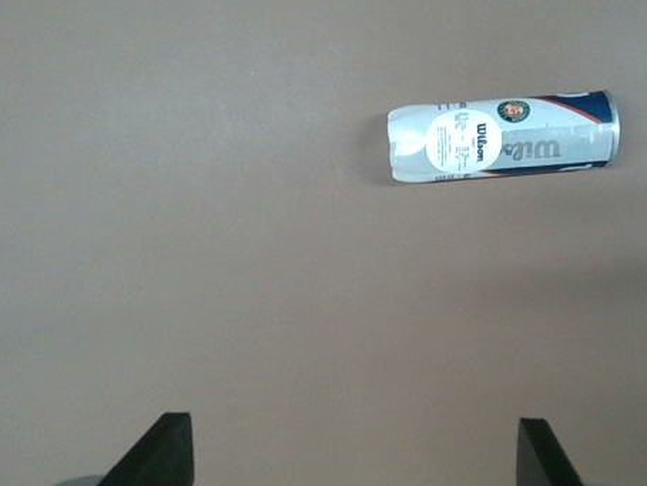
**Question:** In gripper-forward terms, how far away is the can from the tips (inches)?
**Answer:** 14.0 inches from the fingertips.

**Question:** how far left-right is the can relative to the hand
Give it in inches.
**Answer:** I'd say 4.6 inches right.

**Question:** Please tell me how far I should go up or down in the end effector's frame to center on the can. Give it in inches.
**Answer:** That's 5.0 inches up, gripper frame.

